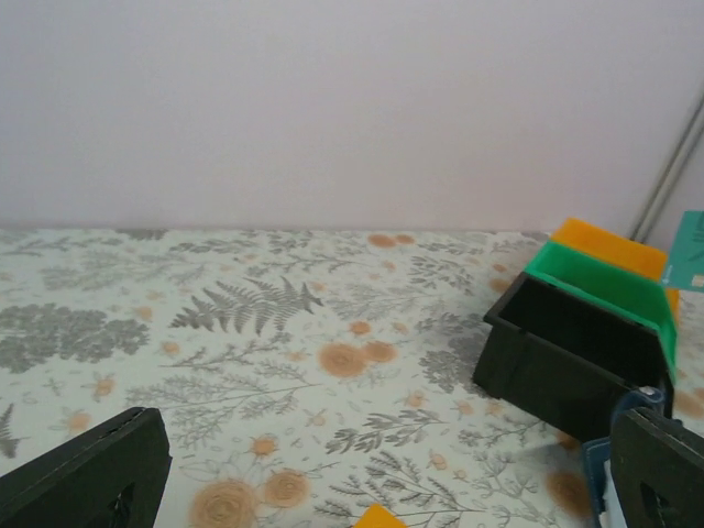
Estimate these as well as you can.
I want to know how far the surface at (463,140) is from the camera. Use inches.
26.6 in

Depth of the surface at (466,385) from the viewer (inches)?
17.6 in

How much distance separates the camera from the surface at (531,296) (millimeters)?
491 mm

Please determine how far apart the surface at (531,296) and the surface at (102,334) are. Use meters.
0.413 m

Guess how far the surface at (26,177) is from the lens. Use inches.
21.0 in

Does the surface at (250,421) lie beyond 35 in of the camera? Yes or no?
No

